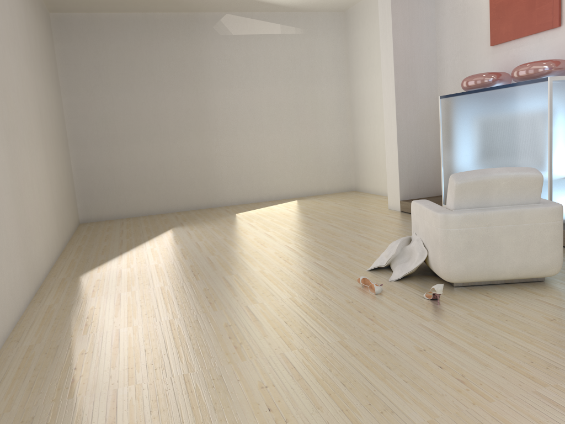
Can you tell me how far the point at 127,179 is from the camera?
8.85 metres

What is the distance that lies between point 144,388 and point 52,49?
709 centimetres

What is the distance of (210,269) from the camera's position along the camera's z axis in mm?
4756

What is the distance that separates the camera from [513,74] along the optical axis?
16.3 ft

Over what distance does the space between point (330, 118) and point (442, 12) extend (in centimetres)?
343

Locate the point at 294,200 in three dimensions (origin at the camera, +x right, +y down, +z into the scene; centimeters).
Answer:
(24, -22, 945)

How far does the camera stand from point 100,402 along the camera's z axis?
2.39m

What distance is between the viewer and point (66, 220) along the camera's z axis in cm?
701

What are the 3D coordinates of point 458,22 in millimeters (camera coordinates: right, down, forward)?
(2355, -2532, 6537)

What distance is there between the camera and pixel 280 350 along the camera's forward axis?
9.20 ft

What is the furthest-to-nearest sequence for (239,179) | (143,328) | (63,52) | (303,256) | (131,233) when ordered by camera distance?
1. (239,179)
2. (63,52)
3. (131,233)
4. (303,256)
5. (143,328)

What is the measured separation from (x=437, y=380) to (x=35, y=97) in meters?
5.41

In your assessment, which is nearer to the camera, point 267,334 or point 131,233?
point 267,334

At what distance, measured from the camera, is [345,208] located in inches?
311

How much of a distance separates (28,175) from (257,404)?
3651 millimetres

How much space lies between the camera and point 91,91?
8.51 meters

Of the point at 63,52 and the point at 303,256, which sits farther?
the point at 63,52

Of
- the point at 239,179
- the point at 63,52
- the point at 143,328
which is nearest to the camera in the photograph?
the point at 143,328

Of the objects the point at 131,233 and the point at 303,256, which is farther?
the point at 131,233

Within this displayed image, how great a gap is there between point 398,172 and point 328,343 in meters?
4.69

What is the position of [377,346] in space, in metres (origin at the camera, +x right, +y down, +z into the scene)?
(0.54, 0.76, 2.75)

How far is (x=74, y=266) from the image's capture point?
535 cm

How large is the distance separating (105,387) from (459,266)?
2462 mm
